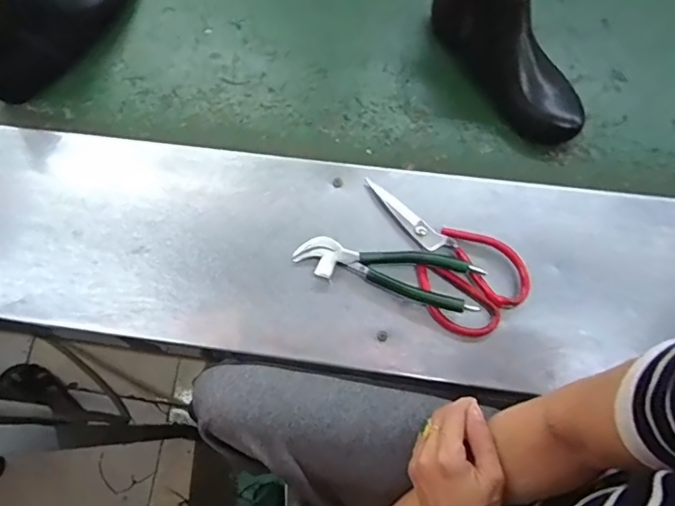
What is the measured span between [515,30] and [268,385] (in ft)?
1.565

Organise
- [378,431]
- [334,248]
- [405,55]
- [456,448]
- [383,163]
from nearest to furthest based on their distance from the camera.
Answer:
[456,448] < [378,431] < [334,248] < [383,163] < [405,55]

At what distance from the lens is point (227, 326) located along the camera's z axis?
515 mm

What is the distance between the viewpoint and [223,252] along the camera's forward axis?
54.2 centimetres

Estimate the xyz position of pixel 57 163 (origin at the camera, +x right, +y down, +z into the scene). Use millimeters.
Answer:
(-332, -105, 565)

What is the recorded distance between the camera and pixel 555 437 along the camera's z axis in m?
0.393

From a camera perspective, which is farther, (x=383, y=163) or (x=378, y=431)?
(x=383, y=163)

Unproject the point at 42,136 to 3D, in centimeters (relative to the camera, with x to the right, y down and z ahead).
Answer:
(-35.7, -14.0, 57.5)

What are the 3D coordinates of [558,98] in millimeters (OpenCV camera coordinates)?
(259, -181, 606)

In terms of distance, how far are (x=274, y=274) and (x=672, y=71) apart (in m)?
0.551

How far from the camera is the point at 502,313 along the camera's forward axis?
51.4 centimetres

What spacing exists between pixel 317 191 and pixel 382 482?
31.5cm

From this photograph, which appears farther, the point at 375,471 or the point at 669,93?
the point at 669,93

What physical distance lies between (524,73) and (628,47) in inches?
7.28

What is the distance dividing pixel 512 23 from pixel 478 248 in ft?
0.853

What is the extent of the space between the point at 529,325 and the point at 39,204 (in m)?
0.558

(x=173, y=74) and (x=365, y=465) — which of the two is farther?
(x=173, y=74)

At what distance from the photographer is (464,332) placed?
1.665 ft

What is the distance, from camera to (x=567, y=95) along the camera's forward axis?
612 millimetres

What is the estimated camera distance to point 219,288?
1.743ft

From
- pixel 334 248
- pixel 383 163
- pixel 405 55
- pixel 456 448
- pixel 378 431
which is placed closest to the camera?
pixel 456 448

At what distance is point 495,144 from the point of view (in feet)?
2.031

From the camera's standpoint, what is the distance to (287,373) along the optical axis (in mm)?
504
